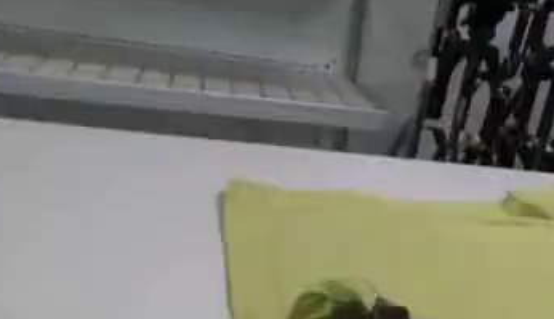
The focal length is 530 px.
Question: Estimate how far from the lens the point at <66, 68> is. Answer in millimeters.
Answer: 1002

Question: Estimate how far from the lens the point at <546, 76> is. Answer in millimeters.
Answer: 1198

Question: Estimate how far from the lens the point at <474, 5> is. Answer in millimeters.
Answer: 1170

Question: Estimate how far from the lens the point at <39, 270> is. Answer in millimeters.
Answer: 307

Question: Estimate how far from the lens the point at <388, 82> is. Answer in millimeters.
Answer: 1068

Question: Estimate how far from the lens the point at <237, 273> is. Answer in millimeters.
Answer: 321

